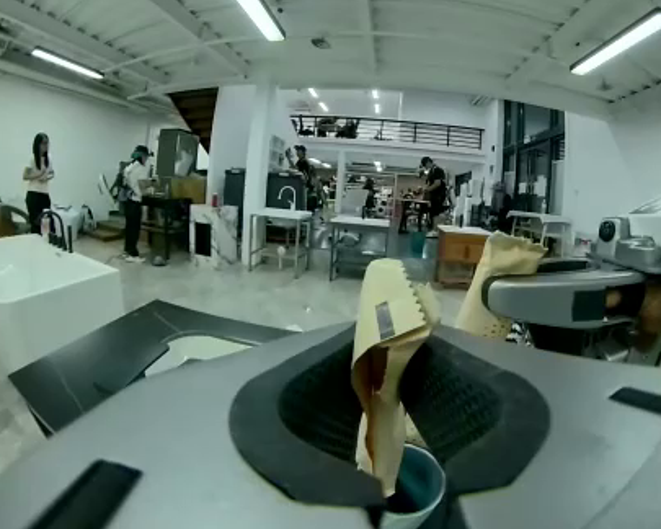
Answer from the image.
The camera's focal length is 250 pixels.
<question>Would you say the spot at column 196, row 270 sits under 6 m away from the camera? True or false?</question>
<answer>true</answer>
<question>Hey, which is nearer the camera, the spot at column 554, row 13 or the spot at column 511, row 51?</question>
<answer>Looks like the spot at column 554, row 13.</answer>
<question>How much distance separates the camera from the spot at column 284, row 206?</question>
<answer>About 3.49 m.</answer>
